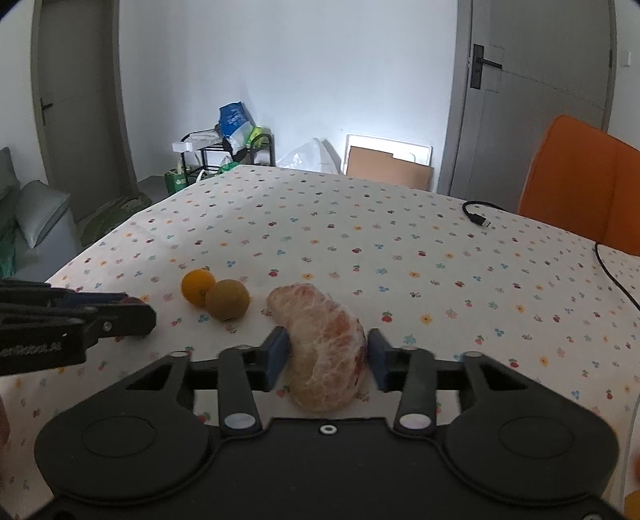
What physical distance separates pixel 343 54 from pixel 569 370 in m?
1.640

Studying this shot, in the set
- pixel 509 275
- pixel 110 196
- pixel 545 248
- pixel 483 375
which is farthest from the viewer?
pixel 110 196

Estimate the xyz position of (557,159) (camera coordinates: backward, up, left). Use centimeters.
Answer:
(-39.6, 18.9, -41.0)

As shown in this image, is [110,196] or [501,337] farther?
[110,196]

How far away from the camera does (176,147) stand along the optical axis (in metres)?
1.658

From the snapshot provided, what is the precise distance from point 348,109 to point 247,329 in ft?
5.101

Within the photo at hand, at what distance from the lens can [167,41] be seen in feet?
4.920

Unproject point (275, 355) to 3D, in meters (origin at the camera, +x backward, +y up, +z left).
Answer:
(-0.108, -0.034, 0.020)

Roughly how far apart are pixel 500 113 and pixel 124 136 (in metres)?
2.685

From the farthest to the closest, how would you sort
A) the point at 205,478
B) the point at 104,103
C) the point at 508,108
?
the point at 104,103 → the point at 508,108 → the point at 205,478

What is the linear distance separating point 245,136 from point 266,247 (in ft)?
5.218

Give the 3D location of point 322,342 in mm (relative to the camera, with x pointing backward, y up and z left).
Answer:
(-130, -34, 3)

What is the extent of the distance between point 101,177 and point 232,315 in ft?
8.742

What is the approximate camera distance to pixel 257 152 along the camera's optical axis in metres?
1.710

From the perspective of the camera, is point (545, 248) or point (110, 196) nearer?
point (545, 248)

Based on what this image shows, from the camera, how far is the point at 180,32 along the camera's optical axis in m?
1.443

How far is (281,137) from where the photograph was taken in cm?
168.4

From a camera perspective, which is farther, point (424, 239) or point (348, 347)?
point (424, 239)

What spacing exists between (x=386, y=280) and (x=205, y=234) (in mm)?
172

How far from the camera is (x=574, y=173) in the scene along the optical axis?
39.6 cm

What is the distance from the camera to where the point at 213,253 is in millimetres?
241

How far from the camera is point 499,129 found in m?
1.185

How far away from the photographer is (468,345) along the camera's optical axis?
167mm
